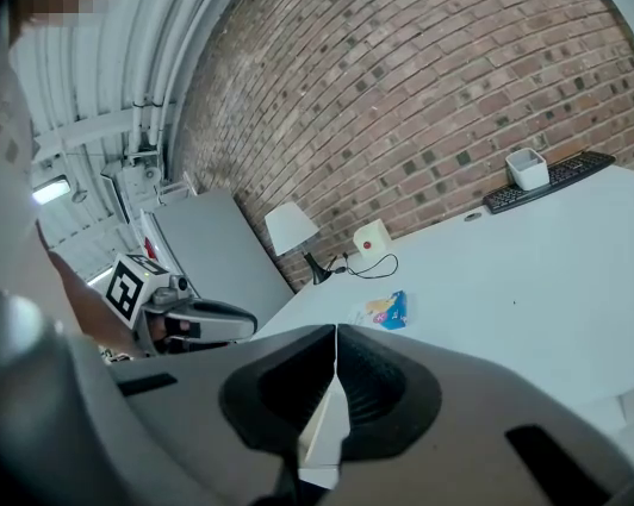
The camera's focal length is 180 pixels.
the spot at (387, 257) distance from viewpoint: 58.8 cm
the spot at (314, 323) distance from viewpoint: 50.4 cm
the spot at (465, 170) distance from viewpoint: 43.5 cm
the spot at (223, 235) distance from viewpoint: 103.6 cm
the spot at (198, 318) distance from viewpoint: 17.5 cm
the spot at (310, 239) distance from viewpoint: 100.0 cm
the spot at (484, 353) depth estimate: 15.1 cm
